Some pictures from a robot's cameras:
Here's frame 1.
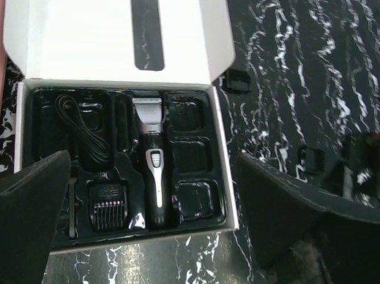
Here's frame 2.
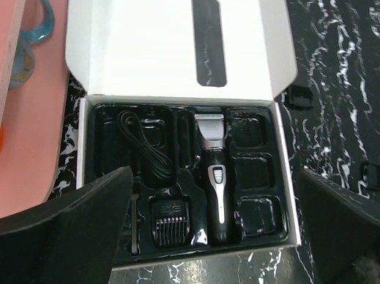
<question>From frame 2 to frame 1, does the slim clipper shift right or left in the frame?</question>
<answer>left</answer>
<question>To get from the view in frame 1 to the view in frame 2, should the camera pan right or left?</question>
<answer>left</answer>
